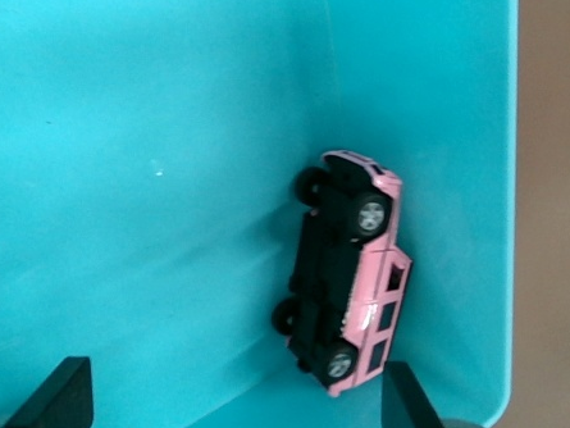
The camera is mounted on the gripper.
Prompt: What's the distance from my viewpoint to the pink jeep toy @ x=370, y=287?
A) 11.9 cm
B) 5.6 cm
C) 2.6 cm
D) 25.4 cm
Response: D) 25.4 cm

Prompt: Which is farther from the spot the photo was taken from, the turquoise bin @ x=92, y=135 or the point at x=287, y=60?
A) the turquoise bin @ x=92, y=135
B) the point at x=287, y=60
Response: B) the point at x=287, y=60

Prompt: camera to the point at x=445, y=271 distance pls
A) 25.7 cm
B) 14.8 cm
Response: A) 25.7 cm

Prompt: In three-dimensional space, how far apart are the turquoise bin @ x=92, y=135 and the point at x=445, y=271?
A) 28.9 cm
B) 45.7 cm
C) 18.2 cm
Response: C) 18.2 cm

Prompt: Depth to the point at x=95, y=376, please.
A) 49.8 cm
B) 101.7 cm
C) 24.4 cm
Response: C) 24.4 cm

